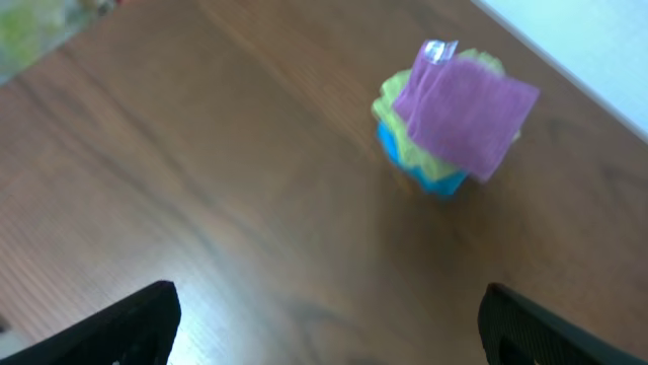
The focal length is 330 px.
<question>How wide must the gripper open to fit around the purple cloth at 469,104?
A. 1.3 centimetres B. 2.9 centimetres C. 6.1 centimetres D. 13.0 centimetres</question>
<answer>D.</answer>
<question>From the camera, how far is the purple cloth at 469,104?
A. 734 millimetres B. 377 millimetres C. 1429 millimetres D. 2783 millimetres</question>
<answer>B.</answer>
